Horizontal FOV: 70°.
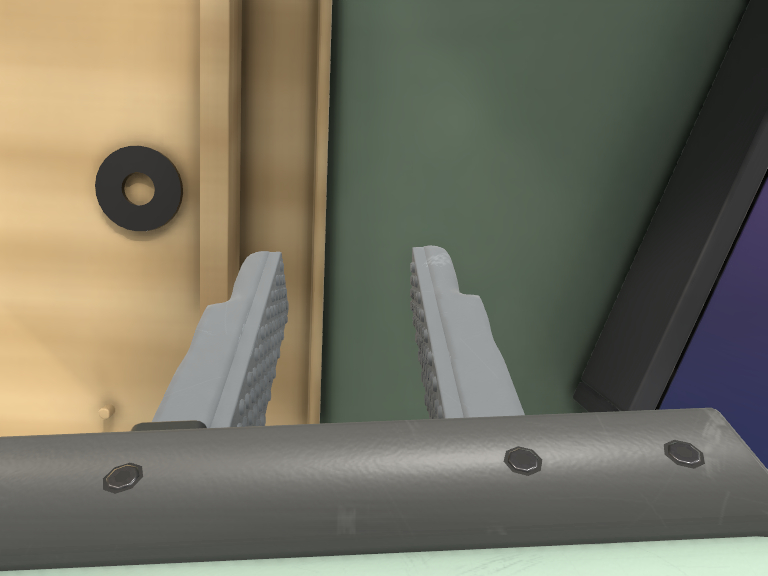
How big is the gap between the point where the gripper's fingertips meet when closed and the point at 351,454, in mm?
95

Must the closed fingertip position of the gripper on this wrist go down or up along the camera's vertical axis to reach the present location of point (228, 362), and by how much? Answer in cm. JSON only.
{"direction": "down", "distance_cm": 1.8}

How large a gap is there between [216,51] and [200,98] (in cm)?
2.0

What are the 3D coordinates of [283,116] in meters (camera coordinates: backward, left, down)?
(-0.248, 0.045, -0.077)

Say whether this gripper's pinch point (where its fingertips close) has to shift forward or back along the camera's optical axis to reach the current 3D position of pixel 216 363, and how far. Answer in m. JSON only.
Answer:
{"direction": "back", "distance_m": 0.053}

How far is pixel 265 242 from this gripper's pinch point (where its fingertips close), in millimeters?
103

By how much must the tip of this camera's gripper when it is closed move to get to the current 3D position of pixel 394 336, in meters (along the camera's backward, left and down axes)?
(-0.104, -0.016, 0.026)

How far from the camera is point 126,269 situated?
25.5cm

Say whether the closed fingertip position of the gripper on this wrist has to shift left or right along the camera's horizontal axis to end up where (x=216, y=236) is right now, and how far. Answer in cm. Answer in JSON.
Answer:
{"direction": "left", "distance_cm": 6.0}

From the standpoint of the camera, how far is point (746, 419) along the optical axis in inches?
8.69

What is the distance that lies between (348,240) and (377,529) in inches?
8.10

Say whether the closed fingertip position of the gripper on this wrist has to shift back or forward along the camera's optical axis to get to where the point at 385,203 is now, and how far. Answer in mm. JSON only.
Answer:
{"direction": "forward", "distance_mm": 96}

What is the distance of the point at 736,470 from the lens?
0.224 ft

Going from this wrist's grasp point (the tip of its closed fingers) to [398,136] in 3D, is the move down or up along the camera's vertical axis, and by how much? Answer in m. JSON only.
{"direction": "up", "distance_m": 0.067}

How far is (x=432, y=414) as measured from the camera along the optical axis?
111 mm

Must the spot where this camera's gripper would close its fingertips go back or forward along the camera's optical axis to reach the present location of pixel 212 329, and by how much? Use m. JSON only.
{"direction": "back", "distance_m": 0.042}

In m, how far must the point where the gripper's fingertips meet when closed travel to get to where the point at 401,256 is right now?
0.102

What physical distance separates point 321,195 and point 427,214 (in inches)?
2.00

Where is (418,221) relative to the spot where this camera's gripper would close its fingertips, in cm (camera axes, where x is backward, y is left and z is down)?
(-9.7, -2.7, -2.9)

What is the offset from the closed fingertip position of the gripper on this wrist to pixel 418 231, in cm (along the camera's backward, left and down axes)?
(-9.8, -2.7, -2.4)
